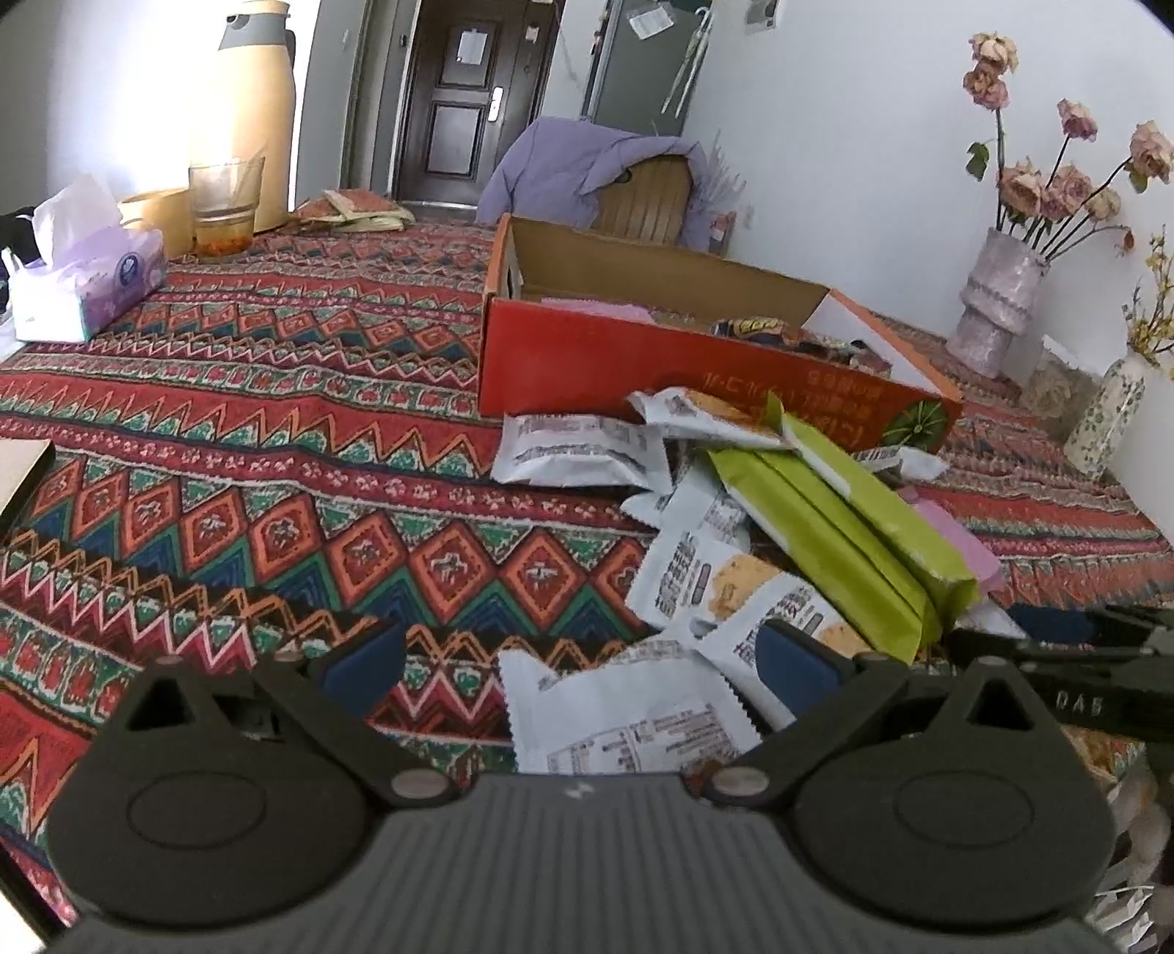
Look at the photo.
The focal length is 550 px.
### Approaching the green packet seen at 837,551 to sweep it over to the white packet seen at 544,448: come at it from the left or right, in camera terms?
right

### Which direction should the green packet seen at 837,551 be nudged, right or left, to bring it sideways toward the white packet seen at 544,448 in the picture?
left

